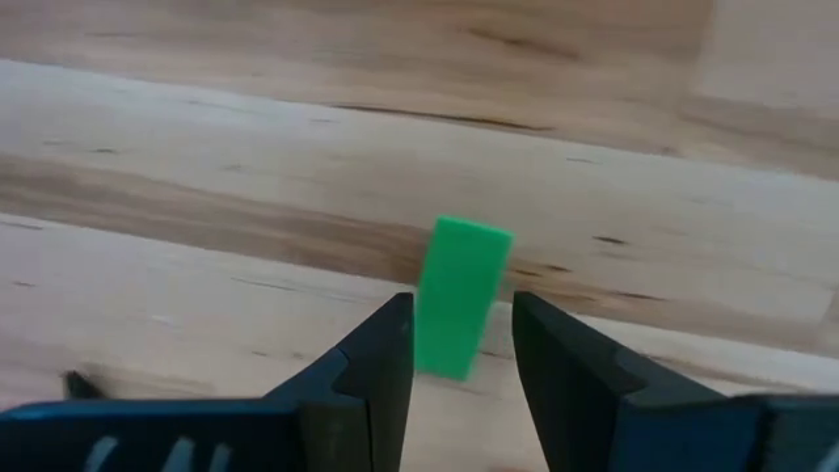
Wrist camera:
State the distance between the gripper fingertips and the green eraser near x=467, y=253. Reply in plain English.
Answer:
From the fingertips, the distance to the green eraser near x=467, y=253 comes to 1.4 centimetres.
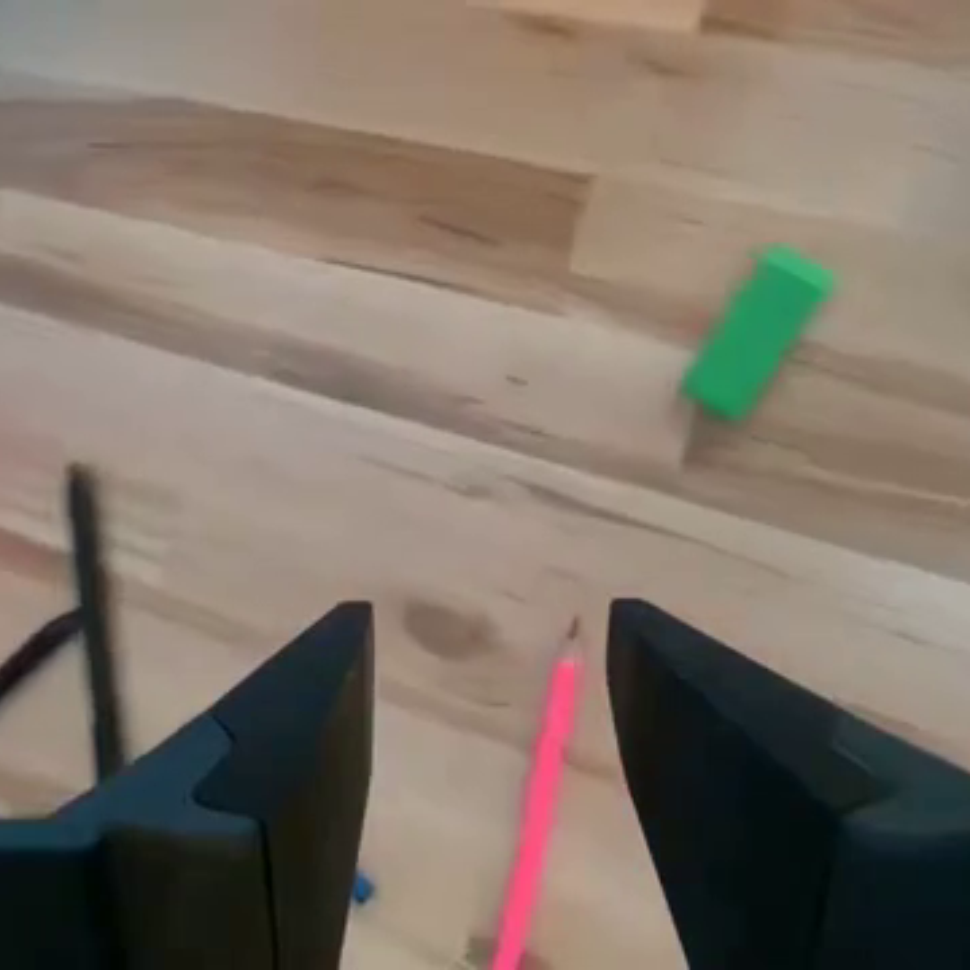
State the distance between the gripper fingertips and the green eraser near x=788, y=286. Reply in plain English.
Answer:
From the fingertips, the distance to the green eraser near x=788, y=286 comes to 18.0 centimetres.
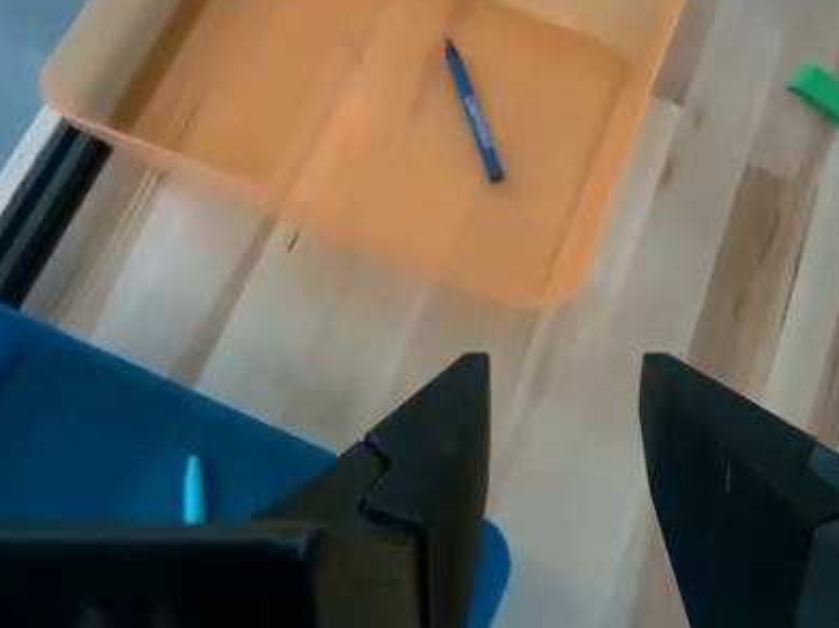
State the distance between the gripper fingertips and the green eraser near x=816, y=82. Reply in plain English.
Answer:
From the fingertips, the distance to the green eraser near x=816, y=82 comes to 36.2 centimetres.
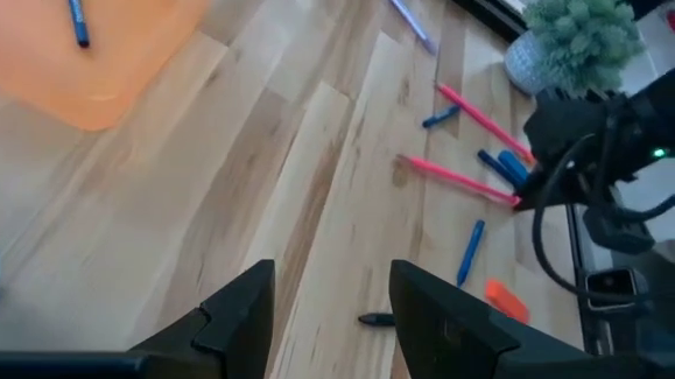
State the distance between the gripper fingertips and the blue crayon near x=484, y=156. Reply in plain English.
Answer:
From the fingertips, the distance to the blue crayon near x=484, y=156 comes to 40.1 centimetres.
